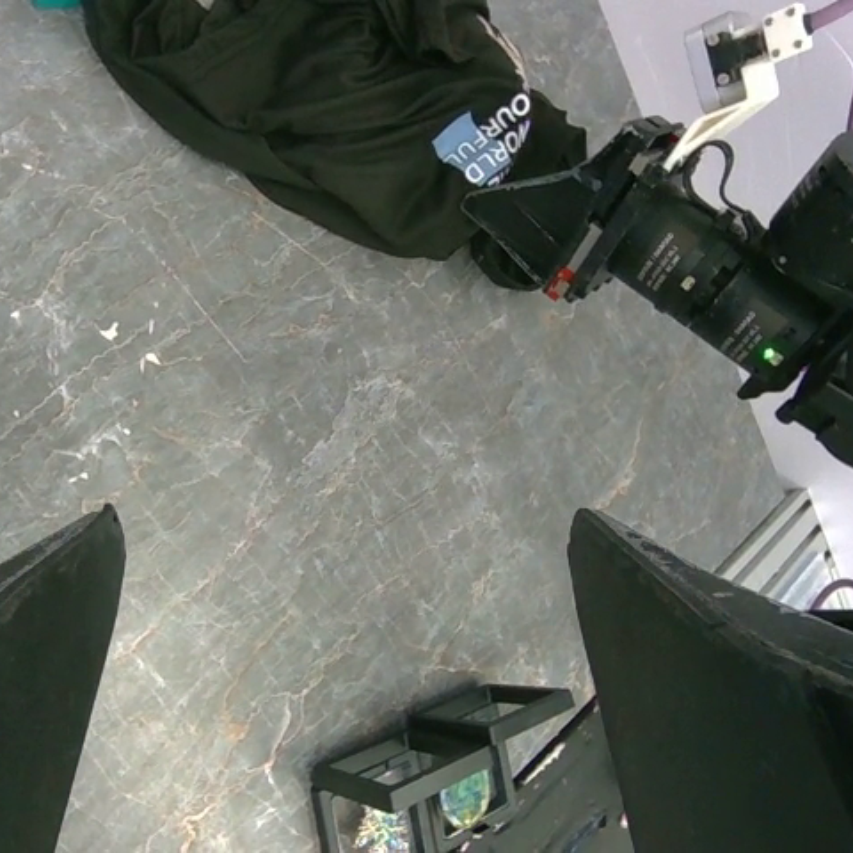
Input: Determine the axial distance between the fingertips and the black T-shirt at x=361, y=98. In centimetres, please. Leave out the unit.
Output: 36.5
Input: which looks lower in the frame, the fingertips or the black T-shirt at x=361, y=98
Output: The fingertips
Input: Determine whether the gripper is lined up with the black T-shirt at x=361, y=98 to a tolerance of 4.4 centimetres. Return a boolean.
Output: False
